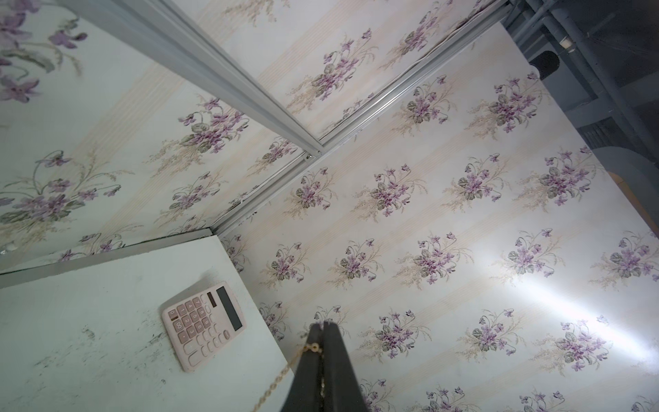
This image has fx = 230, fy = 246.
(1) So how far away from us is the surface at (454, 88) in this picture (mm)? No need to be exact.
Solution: 606 mm
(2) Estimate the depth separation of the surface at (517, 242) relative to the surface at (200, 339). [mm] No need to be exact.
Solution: 143 mm
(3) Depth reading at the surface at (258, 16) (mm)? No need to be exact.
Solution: 244 mm
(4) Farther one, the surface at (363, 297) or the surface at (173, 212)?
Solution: the surface at (363, 297)
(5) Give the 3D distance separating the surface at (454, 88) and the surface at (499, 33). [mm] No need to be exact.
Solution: 157 mm
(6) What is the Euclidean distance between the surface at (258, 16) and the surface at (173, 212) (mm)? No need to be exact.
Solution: 409 mm
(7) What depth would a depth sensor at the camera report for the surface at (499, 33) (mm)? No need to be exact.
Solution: 580 mm
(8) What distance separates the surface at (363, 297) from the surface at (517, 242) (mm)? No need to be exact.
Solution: 425 mm
